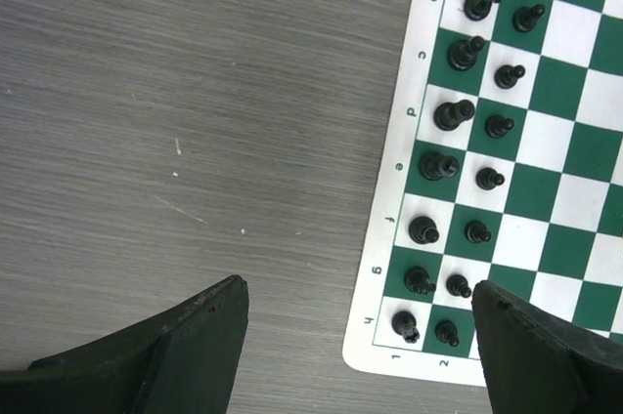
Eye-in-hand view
Operator: In this wrist-cam shot, is the black chessmen at (462, 54) right of the fingers? (yes/no)
Robot: yes
Operator: how far in front of the tool tip is the black chessmen at (462, 54), along the approach
(in cm)
Robot: Roughly 18 centimetres.
